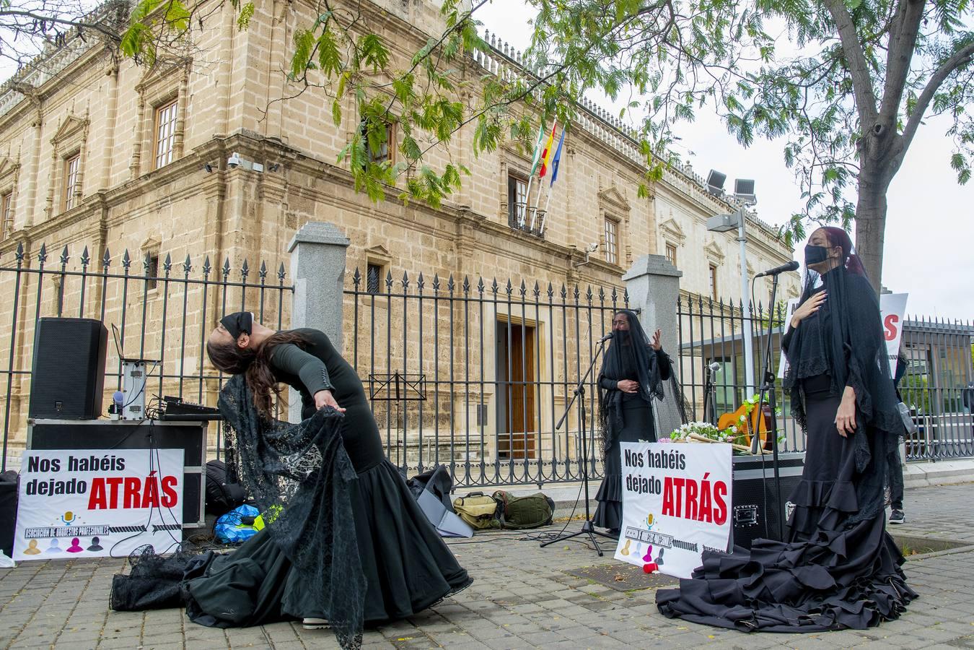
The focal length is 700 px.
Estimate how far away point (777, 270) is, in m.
4.625
